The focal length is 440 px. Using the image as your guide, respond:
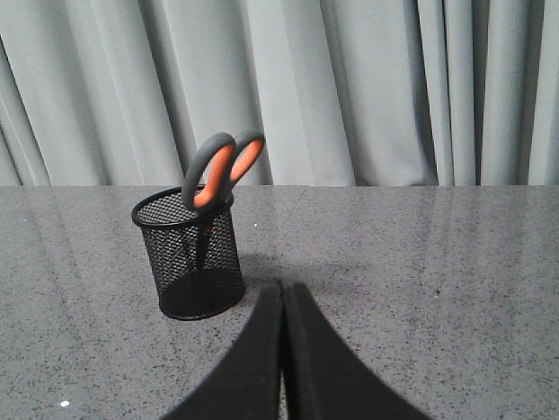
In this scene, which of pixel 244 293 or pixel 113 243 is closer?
pixel 244 293

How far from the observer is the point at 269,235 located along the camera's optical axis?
1.743 ft

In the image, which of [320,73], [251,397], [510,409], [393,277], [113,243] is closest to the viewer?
[251,397]

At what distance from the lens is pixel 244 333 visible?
0.089 m

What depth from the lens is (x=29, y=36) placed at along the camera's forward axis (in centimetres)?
71.0

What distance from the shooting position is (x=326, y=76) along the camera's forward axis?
1.983 feet

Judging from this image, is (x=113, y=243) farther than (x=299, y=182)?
No

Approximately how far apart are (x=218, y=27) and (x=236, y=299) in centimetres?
41.1

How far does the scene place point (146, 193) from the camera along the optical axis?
28.02 inches

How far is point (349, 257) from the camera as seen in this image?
1.514ft

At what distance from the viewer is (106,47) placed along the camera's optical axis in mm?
656

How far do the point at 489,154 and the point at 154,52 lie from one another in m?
0.518

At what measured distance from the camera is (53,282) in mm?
485

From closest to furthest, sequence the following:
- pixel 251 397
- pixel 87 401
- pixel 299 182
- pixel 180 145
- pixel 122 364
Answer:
pixel 251 397, pixel 87 401, pixel 122 364, pixel 299 182, pixel 180 145

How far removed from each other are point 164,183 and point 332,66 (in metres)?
0.340

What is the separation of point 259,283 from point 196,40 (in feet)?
1.264

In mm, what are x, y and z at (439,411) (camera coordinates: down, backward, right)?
(125, -279, 100)

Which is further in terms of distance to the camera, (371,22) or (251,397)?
(371,22)

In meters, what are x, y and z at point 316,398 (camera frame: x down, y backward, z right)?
(0.028, -0.066, 0.006)

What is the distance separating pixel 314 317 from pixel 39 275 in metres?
0.498

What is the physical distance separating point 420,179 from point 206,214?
1.312 ft

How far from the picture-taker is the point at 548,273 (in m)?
0.396

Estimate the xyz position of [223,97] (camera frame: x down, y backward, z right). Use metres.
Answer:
(-0.170, -0.664, -0.085)
